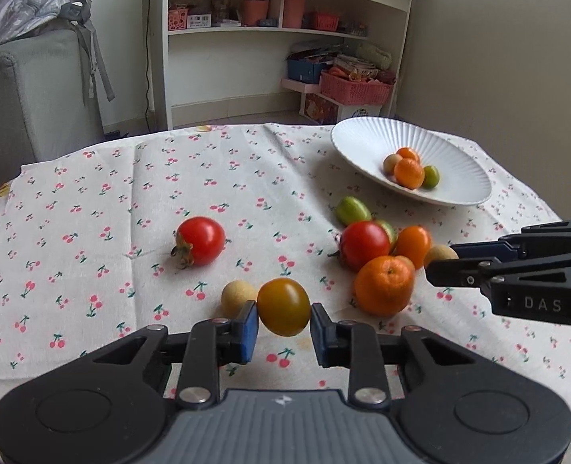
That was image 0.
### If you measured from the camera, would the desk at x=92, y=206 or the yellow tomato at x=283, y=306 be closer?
yellow tomato

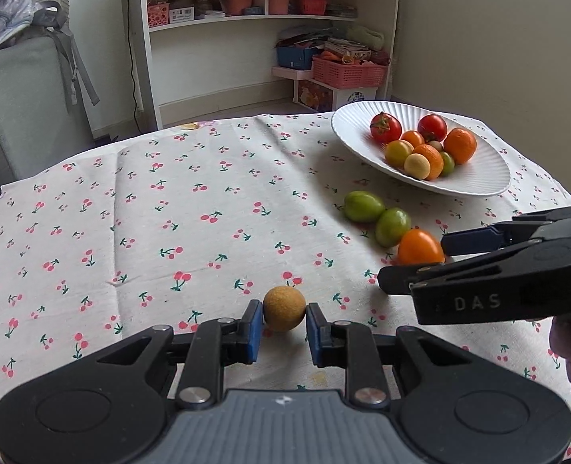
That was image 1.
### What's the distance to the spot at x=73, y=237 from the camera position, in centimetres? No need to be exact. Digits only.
22

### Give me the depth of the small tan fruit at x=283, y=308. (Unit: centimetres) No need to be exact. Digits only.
15

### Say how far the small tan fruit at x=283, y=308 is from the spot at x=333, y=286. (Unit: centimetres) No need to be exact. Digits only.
6

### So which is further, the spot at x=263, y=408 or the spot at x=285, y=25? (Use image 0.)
spot at x=285, y=25

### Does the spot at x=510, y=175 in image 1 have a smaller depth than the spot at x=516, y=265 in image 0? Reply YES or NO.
NO

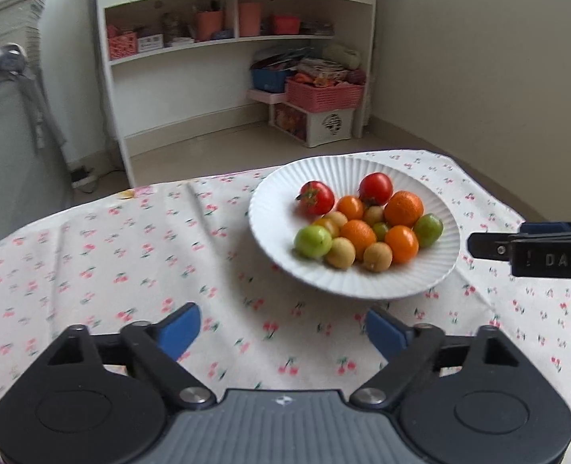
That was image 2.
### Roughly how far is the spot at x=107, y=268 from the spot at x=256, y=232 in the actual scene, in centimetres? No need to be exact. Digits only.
16

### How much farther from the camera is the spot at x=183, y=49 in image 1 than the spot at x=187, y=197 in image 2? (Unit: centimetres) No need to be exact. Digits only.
66

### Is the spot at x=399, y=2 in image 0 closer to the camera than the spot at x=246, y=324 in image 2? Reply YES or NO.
NO

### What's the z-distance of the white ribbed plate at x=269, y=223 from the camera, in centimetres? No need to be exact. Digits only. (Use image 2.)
28

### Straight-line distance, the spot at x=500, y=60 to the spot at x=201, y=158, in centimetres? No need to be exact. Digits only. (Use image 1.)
113

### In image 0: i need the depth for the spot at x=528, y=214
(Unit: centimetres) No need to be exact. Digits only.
33

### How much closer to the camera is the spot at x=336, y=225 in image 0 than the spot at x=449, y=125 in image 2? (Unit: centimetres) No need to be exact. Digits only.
70

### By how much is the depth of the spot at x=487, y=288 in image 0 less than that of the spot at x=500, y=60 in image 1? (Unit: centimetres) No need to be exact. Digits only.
62

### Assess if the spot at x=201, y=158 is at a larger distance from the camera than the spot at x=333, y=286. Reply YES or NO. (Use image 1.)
YES

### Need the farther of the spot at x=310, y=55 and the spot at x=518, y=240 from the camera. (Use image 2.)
spot at x=310, y=55

